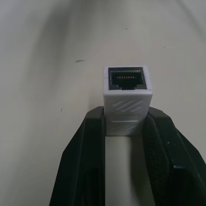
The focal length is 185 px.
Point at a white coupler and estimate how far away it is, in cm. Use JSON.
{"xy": [127, 105], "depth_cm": 8.0}
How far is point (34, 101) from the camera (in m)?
0.125
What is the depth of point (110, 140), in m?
0.100
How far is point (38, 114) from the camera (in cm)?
11.8
